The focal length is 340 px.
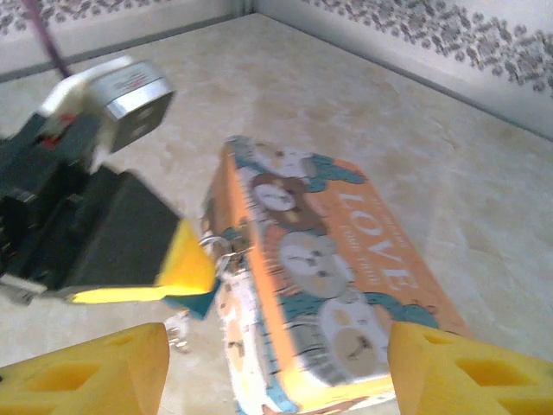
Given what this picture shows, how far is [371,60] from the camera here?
2.055ft

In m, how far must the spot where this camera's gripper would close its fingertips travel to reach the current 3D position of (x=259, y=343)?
0.083

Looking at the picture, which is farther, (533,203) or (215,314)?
(533,203)

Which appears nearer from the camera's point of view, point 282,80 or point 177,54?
point 282,80

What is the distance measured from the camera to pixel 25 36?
535mm

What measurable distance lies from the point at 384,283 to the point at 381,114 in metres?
0.350

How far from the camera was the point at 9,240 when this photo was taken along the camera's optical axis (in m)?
0.131

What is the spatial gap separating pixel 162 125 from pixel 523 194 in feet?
1.450

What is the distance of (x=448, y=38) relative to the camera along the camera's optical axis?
529 mm

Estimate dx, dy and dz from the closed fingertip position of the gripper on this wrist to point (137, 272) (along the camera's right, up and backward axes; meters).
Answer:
(-0.061, 0.008, -0.054)

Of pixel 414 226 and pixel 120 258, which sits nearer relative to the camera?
pixel 120 258

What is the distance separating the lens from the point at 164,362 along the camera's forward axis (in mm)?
91

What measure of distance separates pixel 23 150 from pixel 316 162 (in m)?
0.189

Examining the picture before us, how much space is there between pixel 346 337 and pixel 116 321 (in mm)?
192

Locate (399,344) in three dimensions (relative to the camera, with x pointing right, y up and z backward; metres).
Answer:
(0.032, -0.034, -0.087)

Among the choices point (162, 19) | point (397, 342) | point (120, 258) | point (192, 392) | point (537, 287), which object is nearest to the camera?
point (397, 342)

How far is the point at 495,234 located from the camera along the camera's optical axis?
0.343 metres

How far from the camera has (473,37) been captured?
505 mm

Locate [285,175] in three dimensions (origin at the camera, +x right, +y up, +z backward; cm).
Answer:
(0.6, 2.4, -23.1)

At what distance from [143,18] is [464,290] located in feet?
2.301

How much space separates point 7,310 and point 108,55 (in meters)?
0.457

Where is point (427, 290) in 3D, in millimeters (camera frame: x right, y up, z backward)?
(91, -48, -205)

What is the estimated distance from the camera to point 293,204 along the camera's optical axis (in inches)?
8.32

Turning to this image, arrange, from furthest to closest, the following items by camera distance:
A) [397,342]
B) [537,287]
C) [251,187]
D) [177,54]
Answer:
[177,54], [537,287], [251,187], [397,342]

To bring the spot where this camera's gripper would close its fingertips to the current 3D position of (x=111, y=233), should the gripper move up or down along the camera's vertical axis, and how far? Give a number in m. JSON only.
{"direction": "up", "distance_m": 0.026}

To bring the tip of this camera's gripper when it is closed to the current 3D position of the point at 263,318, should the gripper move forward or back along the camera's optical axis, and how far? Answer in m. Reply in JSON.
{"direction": "forward", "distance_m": 0.074}

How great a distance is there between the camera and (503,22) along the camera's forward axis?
47.2 cm
